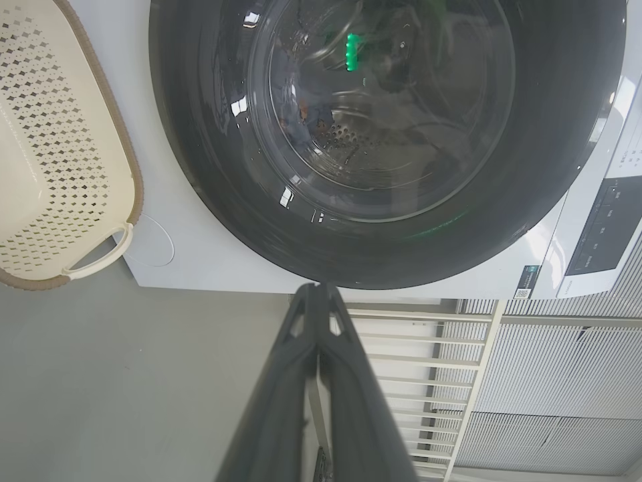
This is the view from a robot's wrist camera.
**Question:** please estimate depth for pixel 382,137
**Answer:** 40 centimetres

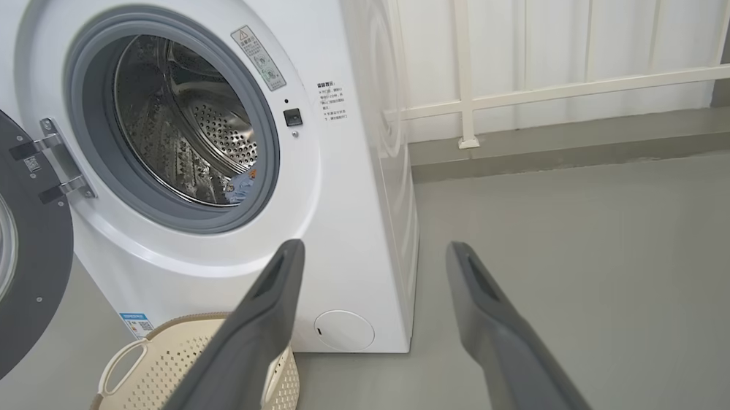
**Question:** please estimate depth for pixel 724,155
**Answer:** 99 centimetres

